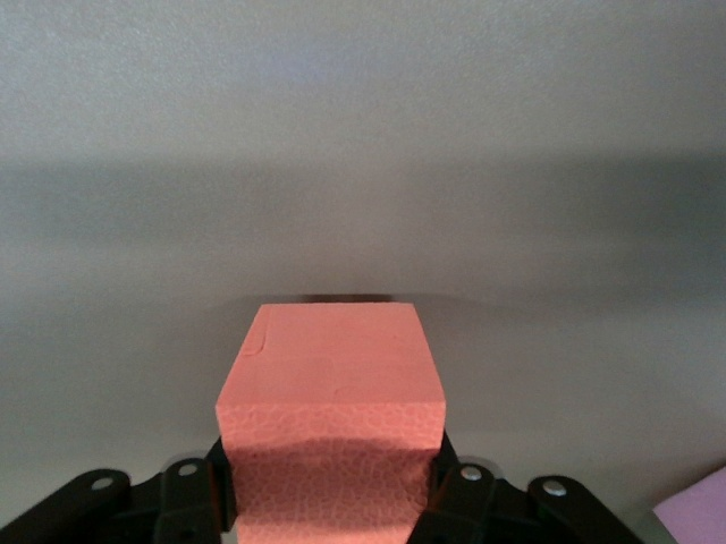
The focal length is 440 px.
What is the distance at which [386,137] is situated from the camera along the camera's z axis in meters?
0.16

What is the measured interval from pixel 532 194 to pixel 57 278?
0.649 feet

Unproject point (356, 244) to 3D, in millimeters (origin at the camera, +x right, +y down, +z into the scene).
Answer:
(-4, -13, 178)

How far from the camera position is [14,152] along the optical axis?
0.17m

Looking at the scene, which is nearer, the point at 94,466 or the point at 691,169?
the point at 691,169

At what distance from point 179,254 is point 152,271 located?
0.048ft

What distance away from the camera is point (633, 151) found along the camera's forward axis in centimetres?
16.6

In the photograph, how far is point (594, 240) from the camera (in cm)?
17.9

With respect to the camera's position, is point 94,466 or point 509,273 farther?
point 94,466

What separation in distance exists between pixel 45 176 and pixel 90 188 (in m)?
0.02

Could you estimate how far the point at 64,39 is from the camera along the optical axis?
152 millimetres

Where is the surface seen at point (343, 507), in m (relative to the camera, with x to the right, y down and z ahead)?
(-0.007, 0.065, 0.123)

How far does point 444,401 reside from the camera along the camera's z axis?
113 mm

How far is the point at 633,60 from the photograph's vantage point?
6.12 inches

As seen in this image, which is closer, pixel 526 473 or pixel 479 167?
pixel 479 167

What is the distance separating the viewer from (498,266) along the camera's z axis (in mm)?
182

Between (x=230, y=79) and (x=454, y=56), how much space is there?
8.0 cm

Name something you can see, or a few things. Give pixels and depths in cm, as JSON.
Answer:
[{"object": "orange block", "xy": [329, 374], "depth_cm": 12.2}]
